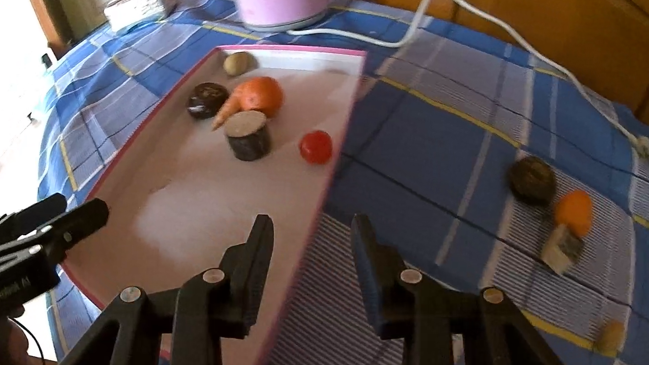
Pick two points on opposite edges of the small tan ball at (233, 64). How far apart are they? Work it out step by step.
Real size ≈ 3.5 cm
Opposite edges: (224, 70), (251, 56)
Apparent size = √((251 - 224)² + (70 - 56)²) = 30 px
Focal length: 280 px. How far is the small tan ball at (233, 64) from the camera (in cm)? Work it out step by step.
Distance = focal length × real size / apparent size = 280 × 3.5 / 30 = 32.7 cm
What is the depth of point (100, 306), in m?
0.121
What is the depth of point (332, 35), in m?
0.360
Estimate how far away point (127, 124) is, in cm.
28.9
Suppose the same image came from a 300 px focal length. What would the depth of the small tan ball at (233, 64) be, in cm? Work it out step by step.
Distance = focal length × real size / apparent size = 300 × 3.5 / 30 = 35.0 cm
